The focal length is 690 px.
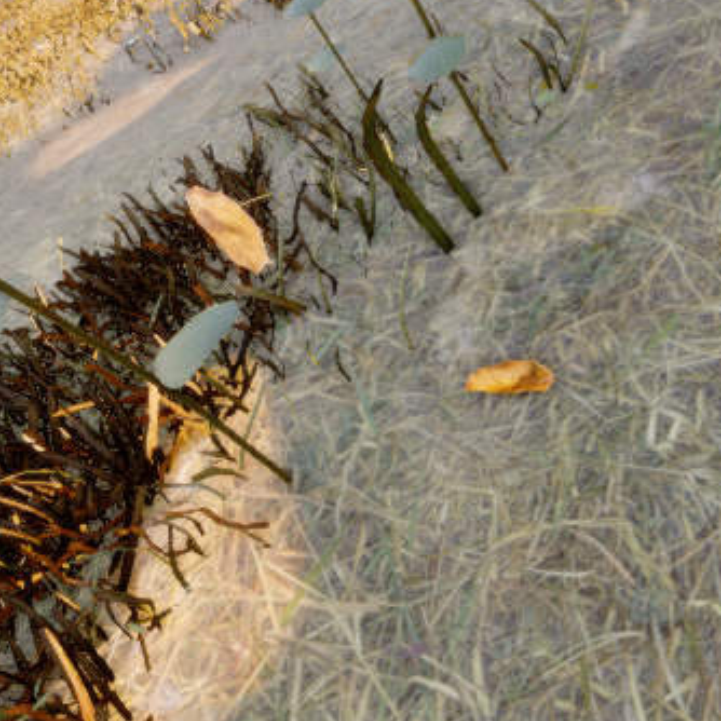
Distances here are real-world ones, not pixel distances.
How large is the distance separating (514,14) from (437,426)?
267 cm

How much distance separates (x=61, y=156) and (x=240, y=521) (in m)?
6.24

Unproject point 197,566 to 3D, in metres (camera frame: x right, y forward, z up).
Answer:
(-0.52, 2.53, -0.66)

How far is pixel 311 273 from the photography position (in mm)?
3177

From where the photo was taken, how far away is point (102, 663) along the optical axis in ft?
7.80

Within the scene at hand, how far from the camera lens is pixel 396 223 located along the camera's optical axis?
305 cm

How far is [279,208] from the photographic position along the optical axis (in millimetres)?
3718

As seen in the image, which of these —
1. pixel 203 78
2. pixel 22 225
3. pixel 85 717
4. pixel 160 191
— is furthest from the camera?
pixel 203 78

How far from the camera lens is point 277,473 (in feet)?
7.92

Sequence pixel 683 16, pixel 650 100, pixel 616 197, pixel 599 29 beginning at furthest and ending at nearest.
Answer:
pixel 599 29 > pixel 683 16 > pixel 650 100 > pixel 616 197

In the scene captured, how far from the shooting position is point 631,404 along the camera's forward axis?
6.32ft

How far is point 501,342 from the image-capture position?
91.2 inches

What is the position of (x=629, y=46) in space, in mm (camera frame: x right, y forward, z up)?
(1234, 2870, 1447)

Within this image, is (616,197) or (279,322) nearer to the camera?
(616,197)

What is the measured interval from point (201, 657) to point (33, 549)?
3.25 ft

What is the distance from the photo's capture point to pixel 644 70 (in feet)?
8.90

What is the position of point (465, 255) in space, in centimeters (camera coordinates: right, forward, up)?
(42, 267, 42)

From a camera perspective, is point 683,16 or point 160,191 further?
point 160,191

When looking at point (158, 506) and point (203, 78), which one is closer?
point (158, 506)

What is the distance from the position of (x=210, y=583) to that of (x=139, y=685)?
0.33m

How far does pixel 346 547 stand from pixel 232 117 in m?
3.86

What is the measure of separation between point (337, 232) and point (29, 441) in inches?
58.3

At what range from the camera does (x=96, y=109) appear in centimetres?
842
